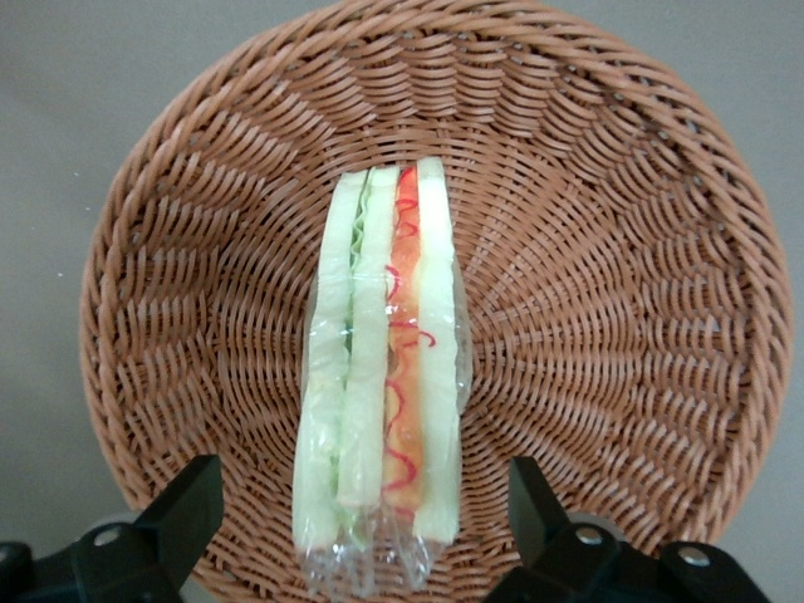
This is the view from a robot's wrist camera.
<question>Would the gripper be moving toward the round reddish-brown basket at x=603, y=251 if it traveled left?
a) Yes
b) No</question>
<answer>b) No</answer>
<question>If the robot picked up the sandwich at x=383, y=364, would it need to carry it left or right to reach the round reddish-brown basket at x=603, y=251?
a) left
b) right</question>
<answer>b) right</answer>
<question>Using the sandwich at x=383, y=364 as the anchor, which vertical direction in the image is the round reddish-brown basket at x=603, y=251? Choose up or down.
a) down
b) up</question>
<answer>b) up</answer>
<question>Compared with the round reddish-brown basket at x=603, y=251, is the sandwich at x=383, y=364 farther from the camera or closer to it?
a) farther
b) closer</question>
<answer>b) closer</answer>
